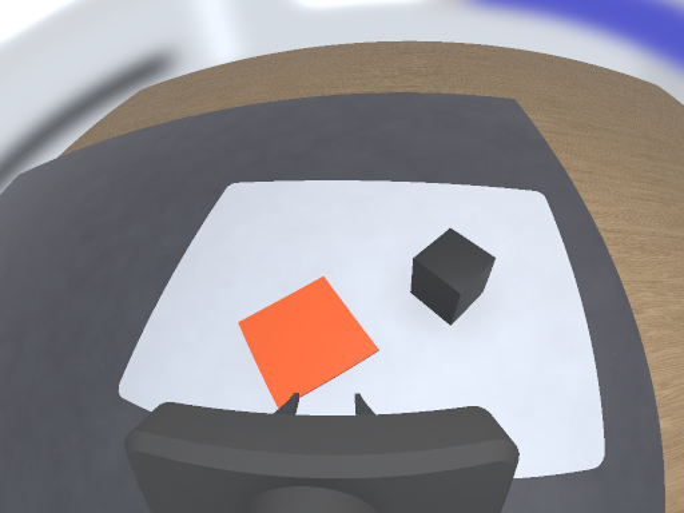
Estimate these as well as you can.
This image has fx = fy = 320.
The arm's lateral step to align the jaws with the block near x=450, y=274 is 3.3 inches right.
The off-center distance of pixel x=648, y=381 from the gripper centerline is 10.7 inches right.
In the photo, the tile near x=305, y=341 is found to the left of the gripper.
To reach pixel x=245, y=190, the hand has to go left.
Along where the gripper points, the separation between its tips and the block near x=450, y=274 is 2.6 inches.
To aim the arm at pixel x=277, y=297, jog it 2.0 inches left and 1.1 inches up.
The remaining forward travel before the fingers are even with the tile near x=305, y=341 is 3.6 inches.
